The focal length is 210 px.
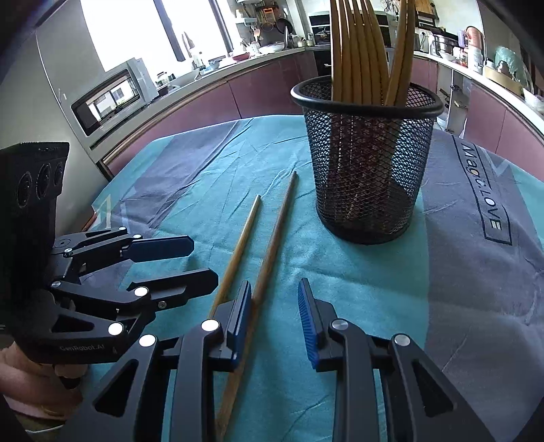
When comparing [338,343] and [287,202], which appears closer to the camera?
[338,343]

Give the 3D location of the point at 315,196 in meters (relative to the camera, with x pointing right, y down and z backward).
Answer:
(0.037, -0.033, -0.177)

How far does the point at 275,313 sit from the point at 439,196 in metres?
0.17

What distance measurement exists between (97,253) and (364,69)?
0.768 feet

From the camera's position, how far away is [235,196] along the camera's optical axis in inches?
7.97

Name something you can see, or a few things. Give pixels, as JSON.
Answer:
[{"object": "mesh holder", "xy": [367, 163]}]

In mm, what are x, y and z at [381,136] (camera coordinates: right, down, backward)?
(48, -44, -76)

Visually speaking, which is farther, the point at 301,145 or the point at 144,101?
the point at 144,101

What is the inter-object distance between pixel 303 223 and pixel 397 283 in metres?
0.08

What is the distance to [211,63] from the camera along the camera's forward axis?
3.938 feet

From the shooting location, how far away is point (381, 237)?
130 mm

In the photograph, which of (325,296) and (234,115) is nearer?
(325,296)

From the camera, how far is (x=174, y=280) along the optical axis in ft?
0.35

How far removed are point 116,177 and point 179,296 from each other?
1.425 feet

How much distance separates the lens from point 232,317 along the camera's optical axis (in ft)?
0.28

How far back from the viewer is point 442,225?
0.412 feet

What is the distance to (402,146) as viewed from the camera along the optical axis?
8.0 centimetres

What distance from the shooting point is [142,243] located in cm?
13.8
